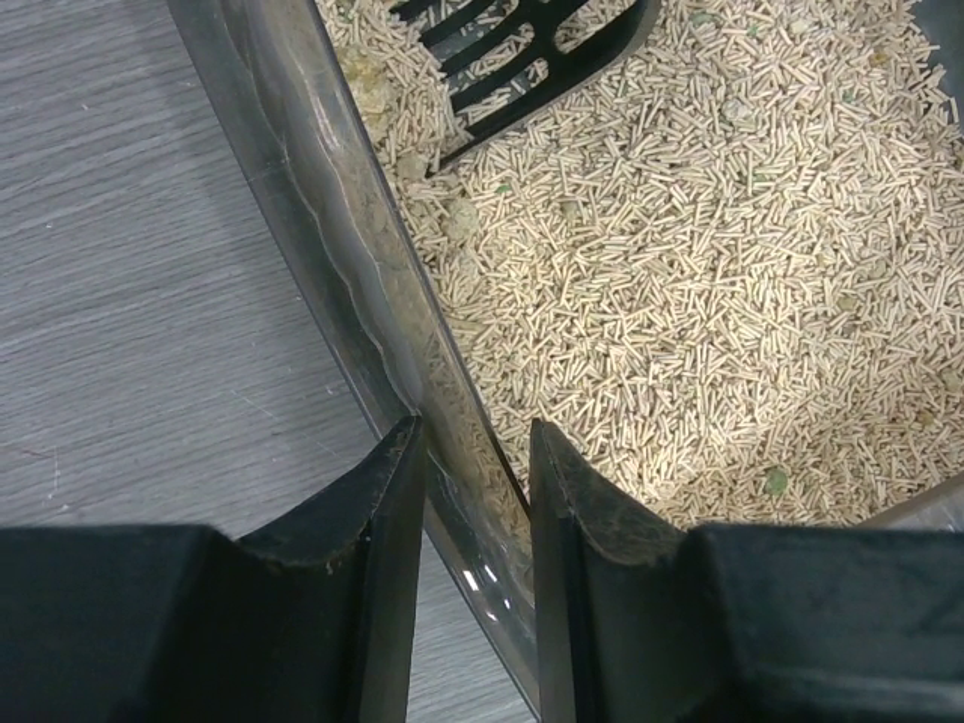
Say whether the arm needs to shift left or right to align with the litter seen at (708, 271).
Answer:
right
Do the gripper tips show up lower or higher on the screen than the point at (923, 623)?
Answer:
higher
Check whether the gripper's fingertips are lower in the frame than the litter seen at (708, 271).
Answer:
yes
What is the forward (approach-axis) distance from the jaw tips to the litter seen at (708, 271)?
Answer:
about 7.4 cm
